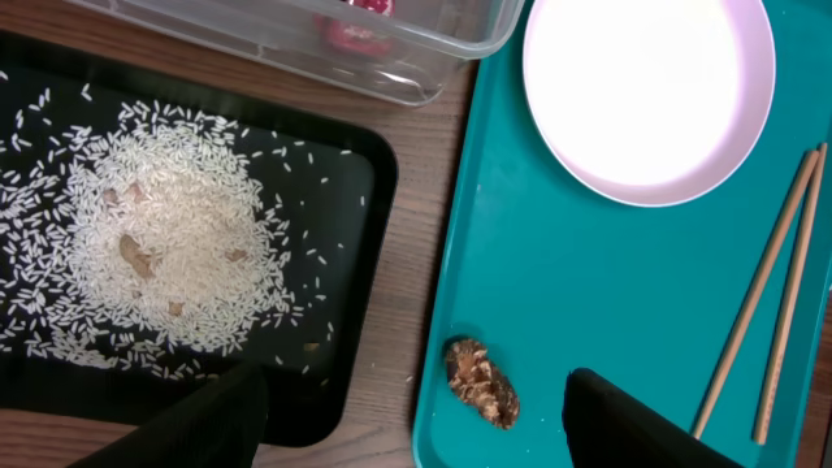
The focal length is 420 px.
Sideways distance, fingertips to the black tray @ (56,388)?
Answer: 211 millimetres to the left
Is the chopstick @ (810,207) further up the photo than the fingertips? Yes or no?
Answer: Yes
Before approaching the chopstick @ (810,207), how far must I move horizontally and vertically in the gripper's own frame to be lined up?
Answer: 307 millimetres to the right and 52 millimetres down
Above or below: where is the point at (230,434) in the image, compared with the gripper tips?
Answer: Below
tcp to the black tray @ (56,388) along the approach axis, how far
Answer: 109 millimetres
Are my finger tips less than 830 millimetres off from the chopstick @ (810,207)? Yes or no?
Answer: Yes
